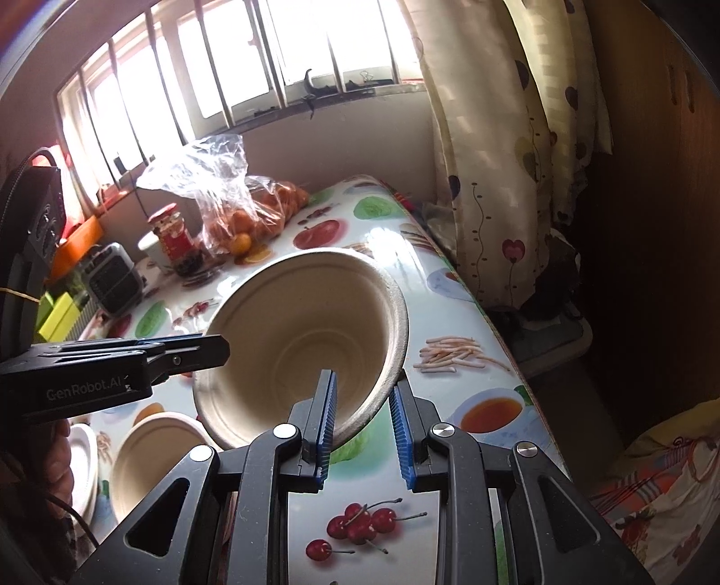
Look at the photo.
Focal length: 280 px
Operator: What is the distance between the camera and point (x=366, y=521)? Reply in plain English.
Robot: Looking through the camera, point (x=366, y=521) is about 0.146 meters away.
Operator: Point (x=435, y=141) vs point (x=190, y=308), which is nearer the lens? Reply in plain English.
Robot: Between point (x=435, y=141) and point (x=190, y=308), the one closer to the camera is point (x=190, y=308).
Operator: Which is more close to camera, point (x=424, y=264) or point (x=334, y=335)? Reply in plain English.
Robot: Of the two, point (x=424, y=264) and point (x=334, y=335), the one nearest the camera is point (x=334, y=335).
